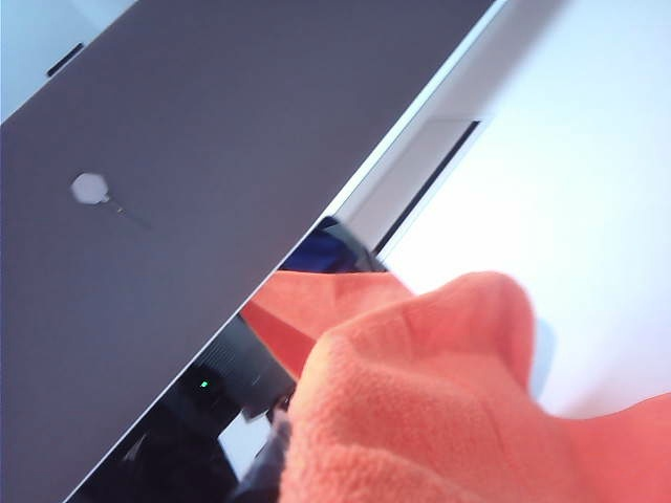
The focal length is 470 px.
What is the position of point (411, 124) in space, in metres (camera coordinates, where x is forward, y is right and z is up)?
(0.714, 0.101, 0.193)

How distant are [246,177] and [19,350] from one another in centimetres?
29.9

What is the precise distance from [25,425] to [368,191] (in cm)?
48.4

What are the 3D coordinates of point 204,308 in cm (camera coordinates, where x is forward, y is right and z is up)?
(58.7, -17.2, -6.9)

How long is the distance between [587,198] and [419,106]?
13.75 inches

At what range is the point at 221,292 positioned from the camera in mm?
594

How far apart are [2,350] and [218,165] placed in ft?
0.950

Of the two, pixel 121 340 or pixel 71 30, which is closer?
pixel 121 340

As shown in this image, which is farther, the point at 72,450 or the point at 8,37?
the point at 8,37

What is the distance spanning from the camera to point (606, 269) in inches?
14.91

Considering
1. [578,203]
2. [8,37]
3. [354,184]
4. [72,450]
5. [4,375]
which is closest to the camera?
[578,203]

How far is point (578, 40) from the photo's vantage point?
60.2 centimetres

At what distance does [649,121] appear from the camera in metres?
0.450

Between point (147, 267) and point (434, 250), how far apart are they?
0.320 meters

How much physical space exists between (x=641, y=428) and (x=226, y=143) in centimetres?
47.7

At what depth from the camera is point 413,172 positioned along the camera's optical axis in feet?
2.056

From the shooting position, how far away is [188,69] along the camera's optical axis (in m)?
0.515

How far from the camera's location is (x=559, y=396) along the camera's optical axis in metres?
0.337

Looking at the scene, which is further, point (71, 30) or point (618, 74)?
point (71, 30)

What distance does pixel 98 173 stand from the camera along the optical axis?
48.7cm

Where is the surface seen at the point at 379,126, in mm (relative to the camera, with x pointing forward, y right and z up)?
(681, 49, 181)

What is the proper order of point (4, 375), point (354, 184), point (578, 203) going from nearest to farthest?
point (578, 203), point (4, 375), point (354, 184)

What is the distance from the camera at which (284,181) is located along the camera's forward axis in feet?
2.007
